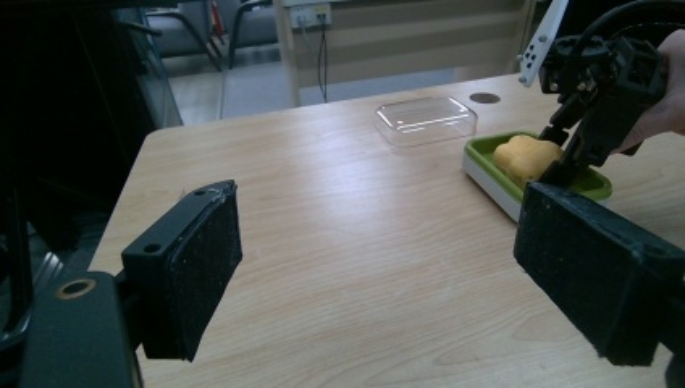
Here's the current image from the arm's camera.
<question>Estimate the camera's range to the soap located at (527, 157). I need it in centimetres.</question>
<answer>33.3 centimetres</answer>
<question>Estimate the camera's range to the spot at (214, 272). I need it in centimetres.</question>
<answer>8.4 centimetres</answer>
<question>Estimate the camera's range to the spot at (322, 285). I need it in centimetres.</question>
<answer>28.7 centimetres</answer>
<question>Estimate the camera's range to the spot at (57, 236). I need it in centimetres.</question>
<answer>123.5 centimetres</answer>
